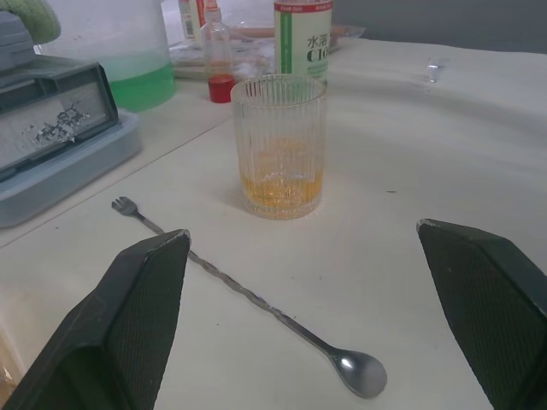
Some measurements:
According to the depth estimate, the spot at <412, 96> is 45.6cm from the camera.
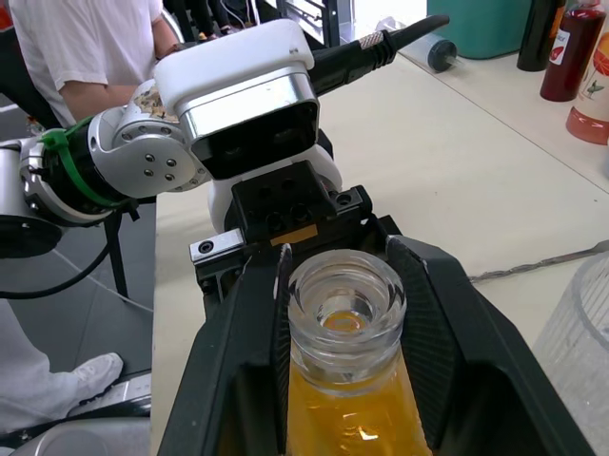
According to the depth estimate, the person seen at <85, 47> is 79.1cm from the camera.
